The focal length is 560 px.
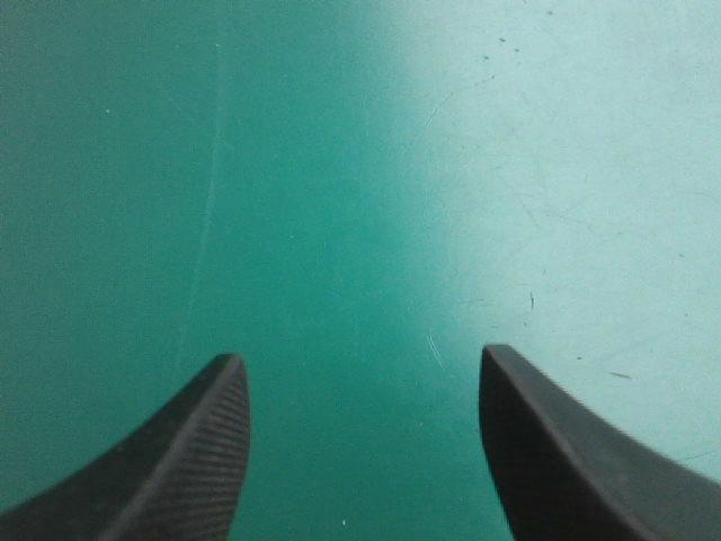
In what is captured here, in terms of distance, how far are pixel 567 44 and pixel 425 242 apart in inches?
5.33

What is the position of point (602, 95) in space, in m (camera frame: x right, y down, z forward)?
(0.131, -0.078, 0.298)

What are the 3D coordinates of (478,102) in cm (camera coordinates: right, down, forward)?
(6.8, -7.9, 31.2)

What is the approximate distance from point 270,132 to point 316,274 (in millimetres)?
93

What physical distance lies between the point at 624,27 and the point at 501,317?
6.77 inches

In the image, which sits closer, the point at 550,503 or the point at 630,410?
the point at 550,503

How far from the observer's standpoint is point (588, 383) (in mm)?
264

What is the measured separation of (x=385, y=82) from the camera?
32.7 centimetres

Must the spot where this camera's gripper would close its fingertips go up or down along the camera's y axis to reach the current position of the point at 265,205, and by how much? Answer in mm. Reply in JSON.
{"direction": "up", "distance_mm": 53}

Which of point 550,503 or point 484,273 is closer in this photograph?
point 550,503

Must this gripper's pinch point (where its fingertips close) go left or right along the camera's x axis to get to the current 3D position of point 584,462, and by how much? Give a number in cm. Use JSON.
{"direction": "right", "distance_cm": 2.8}

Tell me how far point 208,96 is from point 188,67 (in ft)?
0.09

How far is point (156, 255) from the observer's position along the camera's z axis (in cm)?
33.2

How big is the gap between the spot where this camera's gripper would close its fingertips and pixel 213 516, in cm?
3.9

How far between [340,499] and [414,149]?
187 millimetres

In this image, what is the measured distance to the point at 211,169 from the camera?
0.34m

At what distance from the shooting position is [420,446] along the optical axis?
0.27 metres

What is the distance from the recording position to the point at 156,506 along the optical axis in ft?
0.23

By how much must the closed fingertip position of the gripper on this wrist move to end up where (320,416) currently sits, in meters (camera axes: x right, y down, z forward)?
(-0.020, 0.058, 0.167)

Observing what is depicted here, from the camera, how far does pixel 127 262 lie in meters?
0.34

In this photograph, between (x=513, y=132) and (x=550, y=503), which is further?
(x=513, y=132)

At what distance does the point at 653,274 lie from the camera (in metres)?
0.27

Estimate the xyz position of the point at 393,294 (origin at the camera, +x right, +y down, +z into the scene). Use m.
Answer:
(0.020, 0.028, 0.295)

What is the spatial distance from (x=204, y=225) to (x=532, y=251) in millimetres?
185

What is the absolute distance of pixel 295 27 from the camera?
13.76 inches
